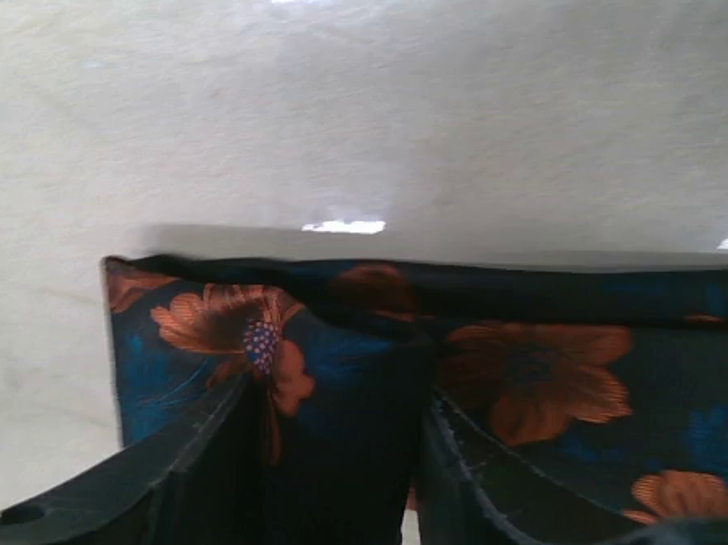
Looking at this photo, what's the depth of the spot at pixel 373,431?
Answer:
11.7 cm
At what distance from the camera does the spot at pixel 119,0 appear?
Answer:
15.1 cm
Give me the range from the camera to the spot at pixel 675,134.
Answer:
12.2 cm
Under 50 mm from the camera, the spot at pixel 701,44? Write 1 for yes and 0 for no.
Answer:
0
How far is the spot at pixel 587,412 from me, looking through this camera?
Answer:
13.1 cm
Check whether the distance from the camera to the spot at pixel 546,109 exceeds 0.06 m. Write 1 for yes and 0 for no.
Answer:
1
